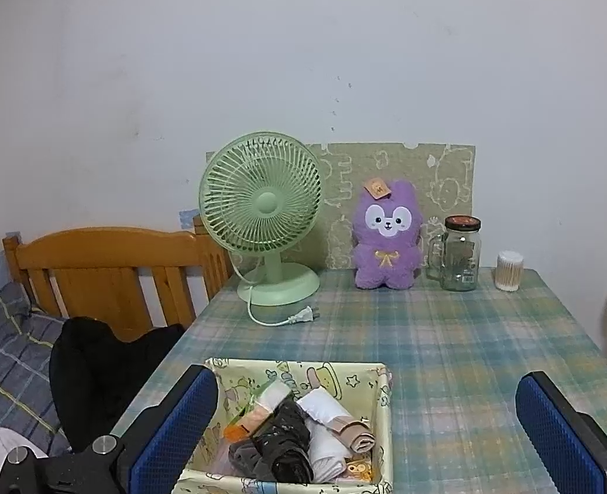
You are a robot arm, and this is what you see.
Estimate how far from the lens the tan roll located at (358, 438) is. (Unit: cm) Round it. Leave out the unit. 27
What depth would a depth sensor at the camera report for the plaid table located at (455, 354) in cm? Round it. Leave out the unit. 49
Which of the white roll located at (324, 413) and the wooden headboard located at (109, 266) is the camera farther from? wooden headboard
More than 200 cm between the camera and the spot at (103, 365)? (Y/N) N
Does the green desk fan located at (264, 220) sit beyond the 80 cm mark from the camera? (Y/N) N
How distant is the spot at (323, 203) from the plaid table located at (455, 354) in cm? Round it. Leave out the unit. 44
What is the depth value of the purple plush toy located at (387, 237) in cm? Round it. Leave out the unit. 69
